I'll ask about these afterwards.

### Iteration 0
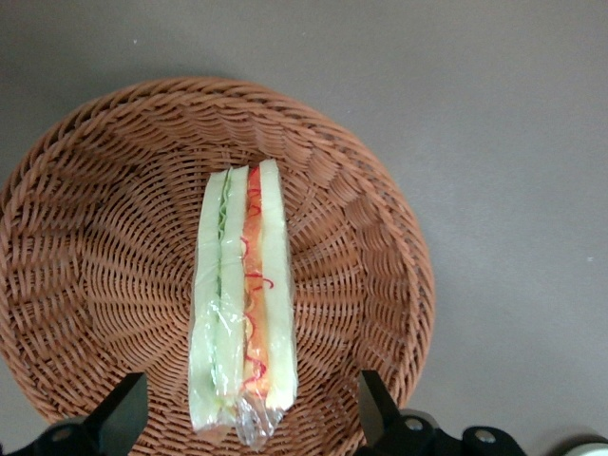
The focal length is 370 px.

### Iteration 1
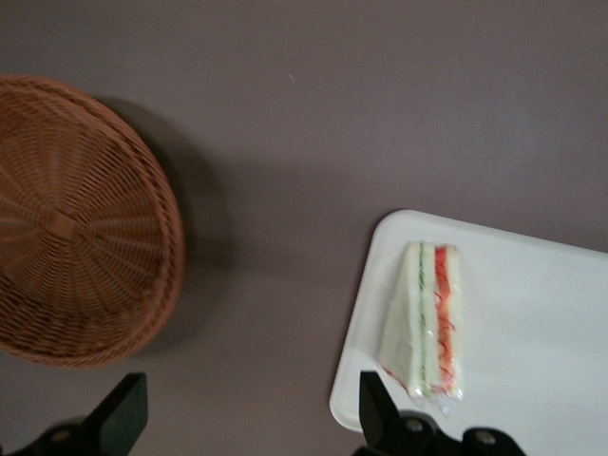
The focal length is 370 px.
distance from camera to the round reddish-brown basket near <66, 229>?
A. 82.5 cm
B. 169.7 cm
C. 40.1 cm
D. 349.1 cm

C.

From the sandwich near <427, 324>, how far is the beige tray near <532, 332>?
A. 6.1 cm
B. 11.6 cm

B.

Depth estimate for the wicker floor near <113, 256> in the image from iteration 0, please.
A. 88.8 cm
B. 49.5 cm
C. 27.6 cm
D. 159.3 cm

C.

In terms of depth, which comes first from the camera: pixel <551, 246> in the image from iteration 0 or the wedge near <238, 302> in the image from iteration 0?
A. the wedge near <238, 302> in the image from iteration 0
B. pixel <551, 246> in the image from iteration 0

A.

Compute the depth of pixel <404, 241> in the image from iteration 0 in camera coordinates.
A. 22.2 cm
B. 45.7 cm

A.

